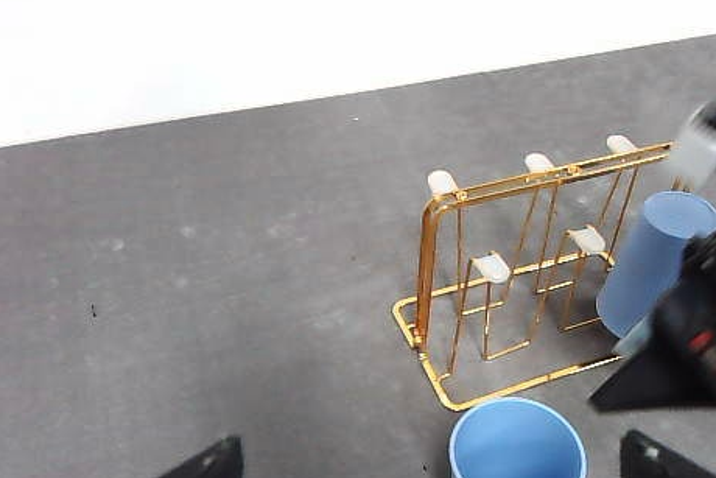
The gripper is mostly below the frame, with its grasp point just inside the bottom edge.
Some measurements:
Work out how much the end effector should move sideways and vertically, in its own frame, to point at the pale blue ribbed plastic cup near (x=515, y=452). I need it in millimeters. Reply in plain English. It's 58 millimeters right and 189 millimeters down.
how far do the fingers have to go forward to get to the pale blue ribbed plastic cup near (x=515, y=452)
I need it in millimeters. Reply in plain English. I'd say 310 millimeters.
